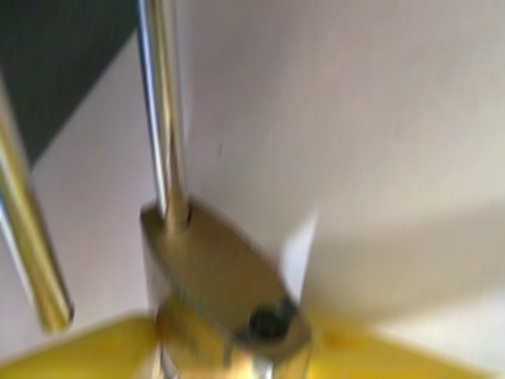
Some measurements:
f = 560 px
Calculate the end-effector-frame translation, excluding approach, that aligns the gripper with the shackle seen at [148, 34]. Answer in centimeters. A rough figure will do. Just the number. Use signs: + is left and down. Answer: (1, -5)
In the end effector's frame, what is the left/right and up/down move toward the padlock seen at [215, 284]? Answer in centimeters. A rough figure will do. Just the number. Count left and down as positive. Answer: (0, -2)
